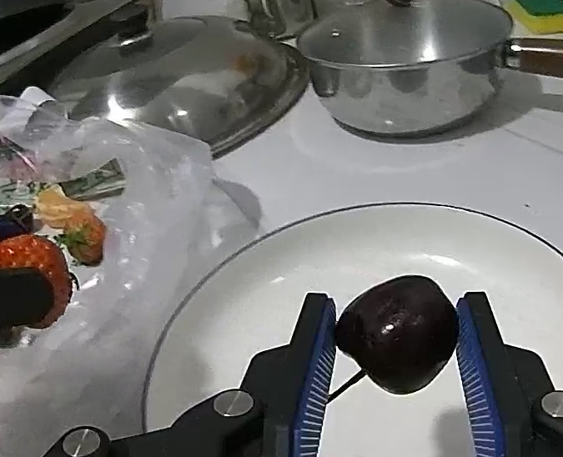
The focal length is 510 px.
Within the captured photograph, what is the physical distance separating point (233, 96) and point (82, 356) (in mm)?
258

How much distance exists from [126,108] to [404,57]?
0.774 feet

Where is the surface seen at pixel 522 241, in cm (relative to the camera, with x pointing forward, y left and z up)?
(21.4, -10.8, -0.7)

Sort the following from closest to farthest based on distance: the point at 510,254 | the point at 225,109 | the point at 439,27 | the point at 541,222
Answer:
the point at 510,254
the point at 541,222
the point at 439,27
the point at 225,109

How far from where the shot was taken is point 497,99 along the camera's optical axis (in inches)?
14.91

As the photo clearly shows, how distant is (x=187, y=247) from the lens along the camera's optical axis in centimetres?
25.8

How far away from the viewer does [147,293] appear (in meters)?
0.232

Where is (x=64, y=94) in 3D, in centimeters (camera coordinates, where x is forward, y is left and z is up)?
(44.8, 21.1, 11.8)

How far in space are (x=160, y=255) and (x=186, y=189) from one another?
49 mm

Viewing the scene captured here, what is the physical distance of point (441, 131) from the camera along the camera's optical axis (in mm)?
356

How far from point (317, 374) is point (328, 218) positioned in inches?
6.36

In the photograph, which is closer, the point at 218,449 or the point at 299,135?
the point at 218,449

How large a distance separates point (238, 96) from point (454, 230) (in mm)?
257

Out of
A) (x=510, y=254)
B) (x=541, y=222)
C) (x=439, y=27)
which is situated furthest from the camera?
(x=439, y=27)

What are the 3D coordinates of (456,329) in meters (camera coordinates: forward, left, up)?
(0.114, -0.040, -0.024)

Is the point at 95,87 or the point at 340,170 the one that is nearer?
the point at 340,170

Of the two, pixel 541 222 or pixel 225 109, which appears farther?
pixel 225 109

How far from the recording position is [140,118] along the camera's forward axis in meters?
0.416

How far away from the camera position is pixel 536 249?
208 millimetres

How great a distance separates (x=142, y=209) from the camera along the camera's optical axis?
0.872ft

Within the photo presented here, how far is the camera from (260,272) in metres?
0.252

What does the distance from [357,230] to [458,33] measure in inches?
8.29

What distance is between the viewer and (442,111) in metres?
0.331
